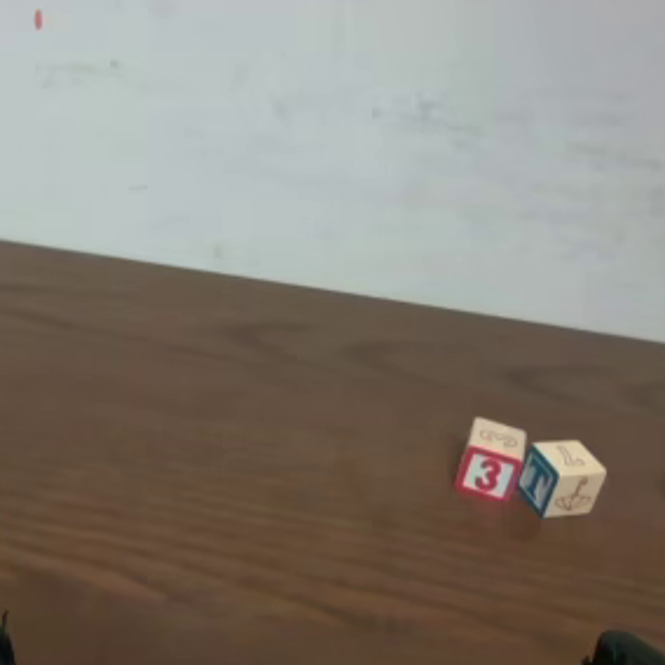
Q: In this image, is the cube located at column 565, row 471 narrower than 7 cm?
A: yes
